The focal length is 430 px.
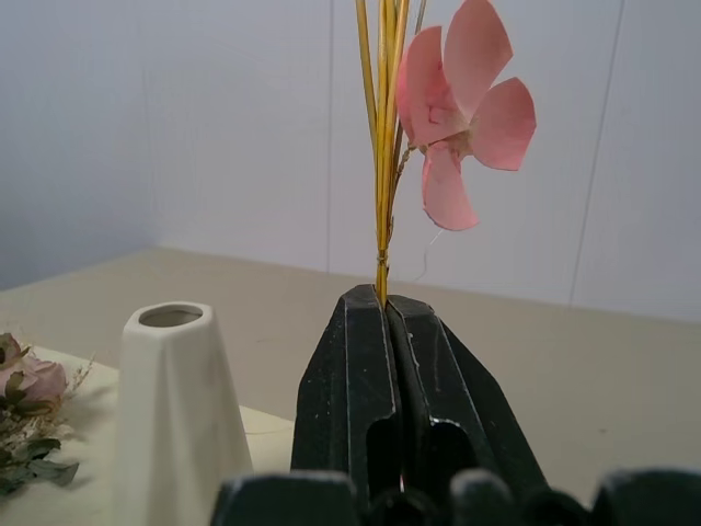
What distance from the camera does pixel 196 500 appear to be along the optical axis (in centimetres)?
20.7

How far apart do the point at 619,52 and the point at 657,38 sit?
0.040 meters

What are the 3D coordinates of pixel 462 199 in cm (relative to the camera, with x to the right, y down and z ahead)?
(2.5, -1.4, 9.4)

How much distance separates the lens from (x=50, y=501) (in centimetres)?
27.4

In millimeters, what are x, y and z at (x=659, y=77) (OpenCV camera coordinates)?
(388, -230, 530)

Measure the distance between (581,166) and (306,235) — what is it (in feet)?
1.456

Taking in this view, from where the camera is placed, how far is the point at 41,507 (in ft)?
0.882

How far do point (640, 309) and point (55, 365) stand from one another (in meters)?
0.686

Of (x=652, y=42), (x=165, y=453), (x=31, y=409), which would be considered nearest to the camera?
(x=165, y=453)

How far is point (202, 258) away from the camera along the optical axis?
860 millimetres

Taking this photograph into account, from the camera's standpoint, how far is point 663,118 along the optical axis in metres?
0.538

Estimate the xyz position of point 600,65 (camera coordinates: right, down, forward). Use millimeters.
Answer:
(327, -254, 549)

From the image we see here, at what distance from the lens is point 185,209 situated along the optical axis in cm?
85.9

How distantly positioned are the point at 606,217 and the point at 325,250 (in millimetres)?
433

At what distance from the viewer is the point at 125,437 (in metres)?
0.207

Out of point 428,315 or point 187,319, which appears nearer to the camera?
point 428,315

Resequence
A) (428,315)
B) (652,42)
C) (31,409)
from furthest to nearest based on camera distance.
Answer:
1. (652,42)
2. (31,409)
3. (428,315)

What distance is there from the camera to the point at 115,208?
3.024 ft

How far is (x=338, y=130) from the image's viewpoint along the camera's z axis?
712 mm

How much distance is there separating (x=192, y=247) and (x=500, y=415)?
2.880 feet

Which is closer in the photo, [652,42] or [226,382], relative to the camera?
[226,382]

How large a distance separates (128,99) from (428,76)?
0.930 metres

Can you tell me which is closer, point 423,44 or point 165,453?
point 423,44
